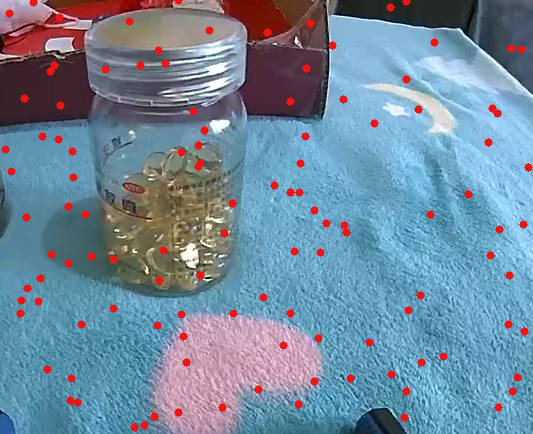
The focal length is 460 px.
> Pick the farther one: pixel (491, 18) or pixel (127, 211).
That's pixel (491, 18).
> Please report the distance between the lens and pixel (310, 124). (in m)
Roughly 0.236 m from the viewpoint.
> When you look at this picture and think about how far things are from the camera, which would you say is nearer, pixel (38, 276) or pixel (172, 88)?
Looks like pixel (172, 88).
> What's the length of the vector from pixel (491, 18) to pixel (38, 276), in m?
Close to 0.777 m.
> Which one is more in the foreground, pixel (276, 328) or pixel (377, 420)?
Looks like pixel (377, 420).
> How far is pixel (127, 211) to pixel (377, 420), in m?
Around 0.086 m.
